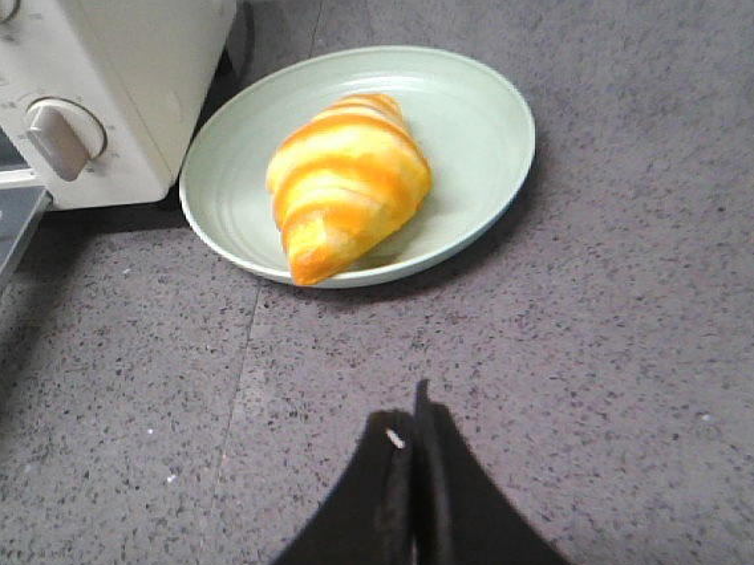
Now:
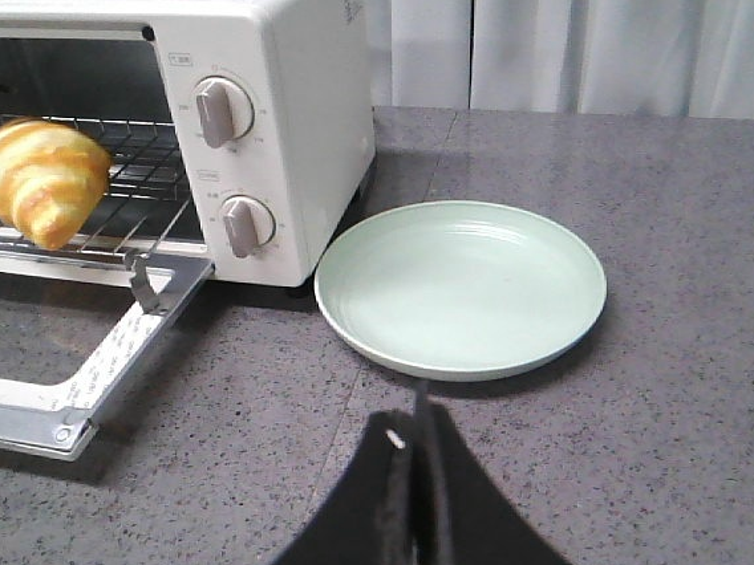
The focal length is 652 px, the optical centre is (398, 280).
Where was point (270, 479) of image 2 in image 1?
[168, 449]
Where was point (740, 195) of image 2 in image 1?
out of view
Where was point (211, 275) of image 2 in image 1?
[49, 206]
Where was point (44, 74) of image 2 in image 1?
out of view
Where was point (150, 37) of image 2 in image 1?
out of view
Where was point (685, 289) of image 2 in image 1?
[629, 110]
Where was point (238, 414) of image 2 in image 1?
[119, 373]
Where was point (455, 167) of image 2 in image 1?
[343, 6]
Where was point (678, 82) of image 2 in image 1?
out of view
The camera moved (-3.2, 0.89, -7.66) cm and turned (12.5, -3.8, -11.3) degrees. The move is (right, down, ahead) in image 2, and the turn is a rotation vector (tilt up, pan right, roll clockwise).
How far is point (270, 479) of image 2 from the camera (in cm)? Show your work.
Match in image 1: (168, 449)
Lens distortion: small
With the camera's turn undone = (168, 449) rotated by (-12.5, 3.8, 11.3) degrees = (156, 557)
Shift in x = 156 − 270 = -114 px
Pixels from centre = 156 − 398 = -242 px
Depth = (focal length × move right − pixels from centre × move ahead) ÷ shift = (652 × (-3.2) − (-242) × (-7.66)) ÷ (-114) = (-2086.4 − 1853.72) ÷ (-114) = -3940.12 ÷ (-114) = 34.6 cm
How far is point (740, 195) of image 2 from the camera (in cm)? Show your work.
Match in image 1: out of view, so can't triangulate
Depth ≈ 57.2 cm
